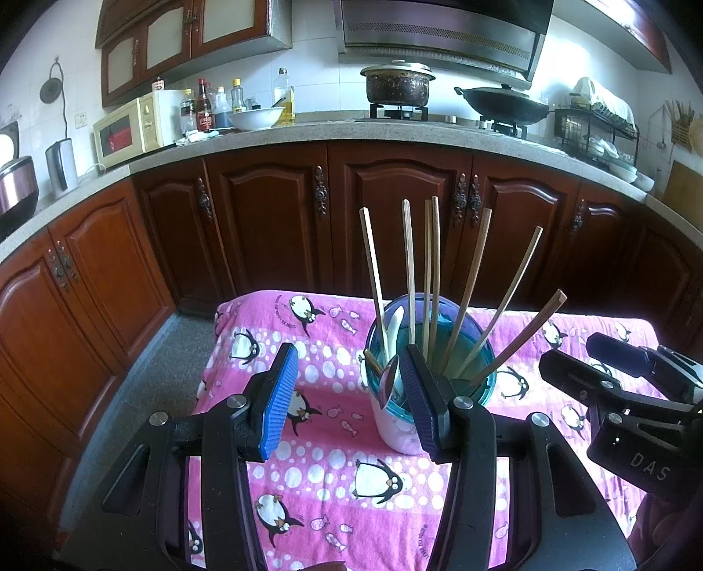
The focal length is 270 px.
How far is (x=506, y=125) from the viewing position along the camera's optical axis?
2.436ft

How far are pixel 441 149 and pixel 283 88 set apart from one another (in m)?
0.702

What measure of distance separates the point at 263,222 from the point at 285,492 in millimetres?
760

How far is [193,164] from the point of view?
70.7cm

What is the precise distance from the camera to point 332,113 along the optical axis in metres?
1.029

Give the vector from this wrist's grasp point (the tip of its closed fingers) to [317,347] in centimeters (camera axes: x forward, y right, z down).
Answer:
(23.0, -4.0, 4.6)

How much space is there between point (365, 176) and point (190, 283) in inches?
32.77

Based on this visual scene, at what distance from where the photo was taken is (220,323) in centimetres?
41.8

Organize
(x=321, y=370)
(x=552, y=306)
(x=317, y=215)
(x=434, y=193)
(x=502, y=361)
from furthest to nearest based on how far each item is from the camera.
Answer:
(x=317, y=215), (x=434, y=193), (x=321, y=370), (x=502, y=361), (x=552, y=306)

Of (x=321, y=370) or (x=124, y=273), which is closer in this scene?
(x=321, y=370)

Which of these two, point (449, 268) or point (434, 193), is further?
point (449, 268)

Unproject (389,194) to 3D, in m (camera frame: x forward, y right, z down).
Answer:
(0.720, 0.115, -0.260)

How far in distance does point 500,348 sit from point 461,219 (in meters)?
0.497

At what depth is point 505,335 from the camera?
0.339 meters

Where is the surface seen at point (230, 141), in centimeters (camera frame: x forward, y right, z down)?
(65.0, -33.8, -42.3)

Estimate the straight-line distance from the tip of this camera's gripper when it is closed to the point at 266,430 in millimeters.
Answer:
65

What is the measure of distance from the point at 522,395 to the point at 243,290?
0.962 metres

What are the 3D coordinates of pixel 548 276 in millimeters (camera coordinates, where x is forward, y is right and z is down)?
(778, 718, -38)

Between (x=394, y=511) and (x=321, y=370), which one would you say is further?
(x=321, y=370)

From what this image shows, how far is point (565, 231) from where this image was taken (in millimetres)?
670

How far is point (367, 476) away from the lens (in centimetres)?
23.5

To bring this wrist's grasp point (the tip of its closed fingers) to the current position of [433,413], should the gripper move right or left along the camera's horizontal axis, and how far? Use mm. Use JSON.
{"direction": "right", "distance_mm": 27}

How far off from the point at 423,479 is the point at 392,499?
4.0 cm

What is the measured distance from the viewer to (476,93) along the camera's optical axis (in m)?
0.679

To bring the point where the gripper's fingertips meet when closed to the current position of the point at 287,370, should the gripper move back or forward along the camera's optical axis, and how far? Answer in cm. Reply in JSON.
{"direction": "back", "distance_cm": 3.0}

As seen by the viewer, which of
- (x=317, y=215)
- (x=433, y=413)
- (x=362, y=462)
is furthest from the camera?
(x=317, y=215)

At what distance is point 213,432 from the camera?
0.062 m
